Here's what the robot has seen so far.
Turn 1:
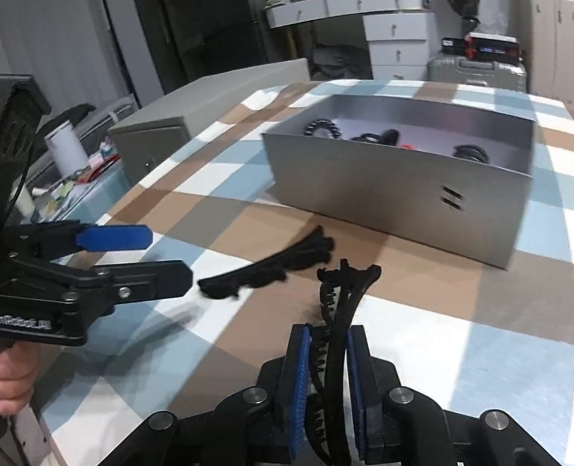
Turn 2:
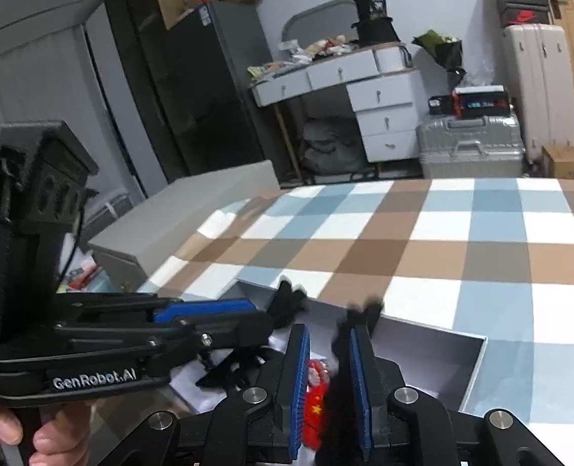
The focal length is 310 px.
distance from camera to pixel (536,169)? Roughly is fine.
Pixel (536,169) sits about 112cm away.
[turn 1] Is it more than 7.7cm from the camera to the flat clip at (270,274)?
Yes.
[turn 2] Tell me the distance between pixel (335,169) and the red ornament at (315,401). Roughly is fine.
I get 181cm.
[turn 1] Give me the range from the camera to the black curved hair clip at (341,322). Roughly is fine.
About 12cm from the camera.
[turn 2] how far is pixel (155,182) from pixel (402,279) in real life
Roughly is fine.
About 311cm, straight-line.
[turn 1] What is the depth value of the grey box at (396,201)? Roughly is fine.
I'd say 18cm.
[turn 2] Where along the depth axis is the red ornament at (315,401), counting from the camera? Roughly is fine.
Around 16cm.
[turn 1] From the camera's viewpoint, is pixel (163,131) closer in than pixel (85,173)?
Yes.
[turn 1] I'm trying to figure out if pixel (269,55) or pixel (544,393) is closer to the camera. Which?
Pixel (544,393), I think.
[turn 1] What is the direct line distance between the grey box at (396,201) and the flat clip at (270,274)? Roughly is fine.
9cm
